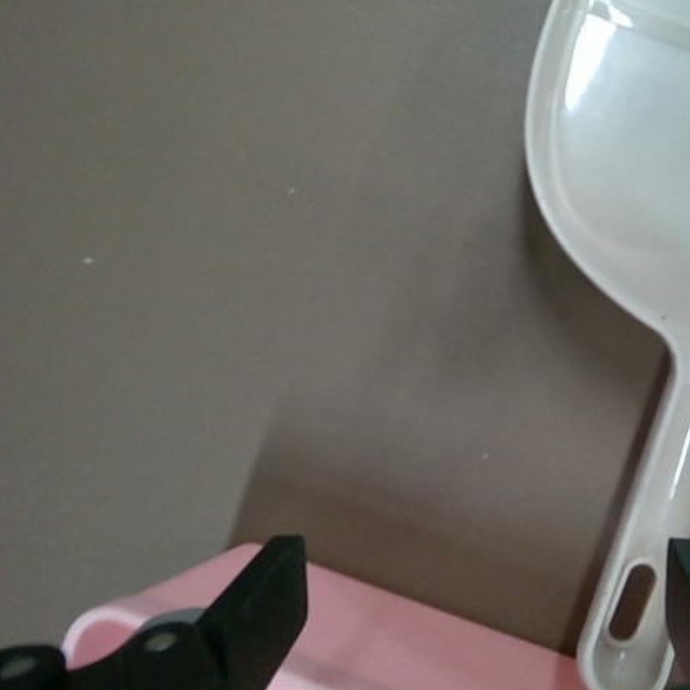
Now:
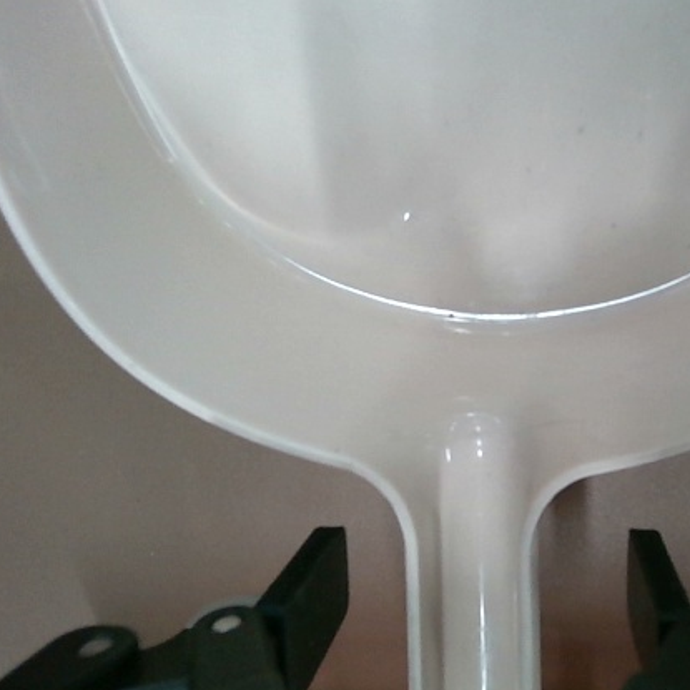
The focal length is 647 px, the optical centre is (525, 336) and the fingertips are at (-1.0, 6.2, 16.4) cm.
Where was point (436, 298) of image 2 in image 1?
[659, 302]
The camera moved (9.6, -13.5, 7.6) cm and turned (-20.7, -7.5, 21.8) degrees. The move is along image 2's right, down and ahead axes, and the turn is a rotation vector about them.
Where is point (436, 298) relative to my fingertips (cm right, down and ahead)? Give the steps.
Match in image 1: (659, 302)
Lens distortion: small
Corrected for the turn = (659, 302) rotated by (20.7, 7.5, -21.8) degrees = (694, -23)
Disparity in y = -23 - 298 = -321 px
Pixels from centre = -23 - 336 = -359 px
Depth = (focal length * move down - pixels from centre * move ahead) / disparity = (647 * (-13.5) - (-359) * 7.6) / (-321) = (-8734.5 - (-2728.4)) / (-321) = -6006.1 / (-321) = 18.7 cm
Right of the camera = (x - centre x) * depth / focal length = (436 - 525) * 18.7 / 647 = -2.6 cm
Down from the camera = (y - centre y) * depth / focal length = (298 - 336) * 18.7 / 647 = -1.1 cm
Offset = (right, down, depth) - fingertips = (-2.6, -1.1, 18.7) - (-1.0, 6.2, 16.4) = (-1.6, -7.3, 2.3) cm
Would the fingertips close on that exact spot? no
